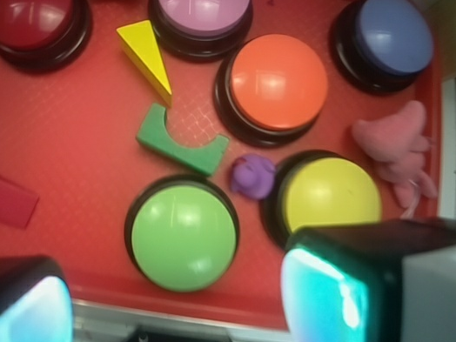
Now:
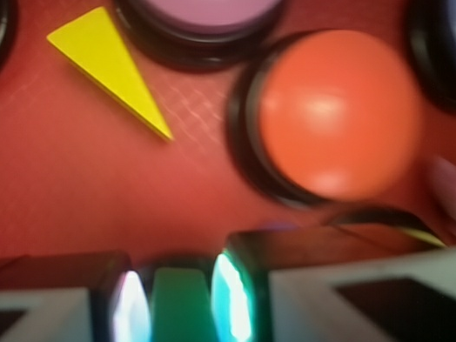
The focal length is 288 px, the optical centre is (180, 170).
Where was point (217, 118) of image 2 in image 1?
[209, 90]
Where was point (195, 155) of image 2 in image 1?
[194, 112]
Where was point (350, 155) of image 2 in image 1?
[283, 102]
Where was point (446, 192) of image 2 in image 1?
[360, 137]
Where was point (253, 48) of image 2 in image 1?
[229, 48]
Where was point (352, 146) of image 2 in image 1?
[284, 97]
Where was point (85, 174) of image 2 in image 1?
[125, 120]
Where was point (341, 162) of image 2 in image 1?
[278, 106]
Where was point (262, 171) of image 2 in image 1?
[233, 116]
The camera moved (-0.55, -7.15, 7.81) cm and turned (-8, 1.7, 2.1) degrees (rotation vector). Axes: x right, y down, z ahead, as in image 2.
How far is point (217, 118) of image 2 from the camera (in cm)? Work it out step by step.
Match in image 1: (209, 90)
Lens distortion: small
With the camera's turn undone = (209, 90) rotated by (8, -1.7, -2.1) degrees = (198, 44)
Disparity in y = 44 - 118 = -74 px
Pixels from centre = 44 - 170 = -126 px
Depth = (focal length × move down - pixels from centre × move ahead) / disparity = (288 × (-7.15) - (-126) × 7.81) / (-74) = (-2059.2 - (-984.06)) / (-74) = -1075.14 / (-74) = 14.5 cm
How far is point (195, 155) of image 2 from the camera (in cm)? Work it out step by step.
Match in image 1: (194, 112)
Lens distortion: small
With the camera's turn undone = (194, 112) rotated by (8, -1.7, -2.1) degrees = (183, 68)
Disparity in y = 68 - 155 = -87 px
Pixels from centre = 68 - 170 = -102 px
Depth = (focal length × move down - pixels from centre × move ahead) / disparity = (288 × (-7.15) - (-102) × 7.81) / (-87) = (-2059.2 - (-796.62)) / (-87) = -1262.58 / (-87) = 14.5 cm
